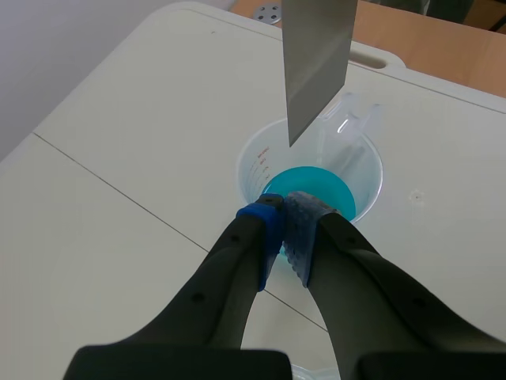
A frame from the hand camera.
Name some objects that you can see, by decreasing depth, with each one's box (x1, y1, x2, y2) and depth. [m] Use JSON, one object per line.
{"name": "gray metal plate", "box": [254, 2, 281, 25], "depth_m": 0.732}
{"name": "clear plastic measuring cup", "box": [236, 94, 383, 223], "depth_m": 0.235}

